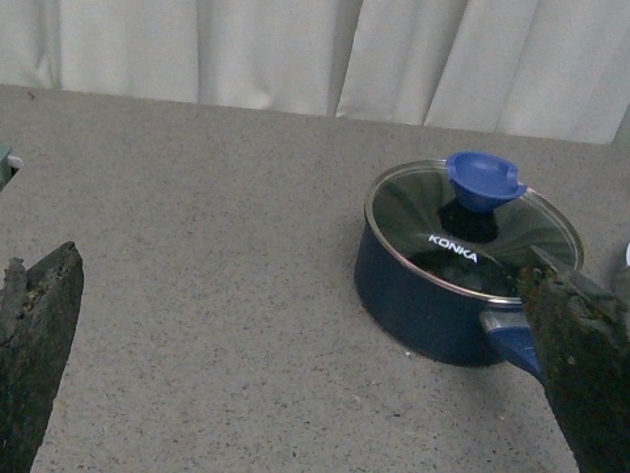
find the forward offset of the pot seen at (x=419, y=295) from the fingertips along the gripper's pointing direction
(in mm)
203mm
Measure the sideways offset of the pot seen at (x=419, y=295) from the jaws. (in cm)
right by 11.5cm
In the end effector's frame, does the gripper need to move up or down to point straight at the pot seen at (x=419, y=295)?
down
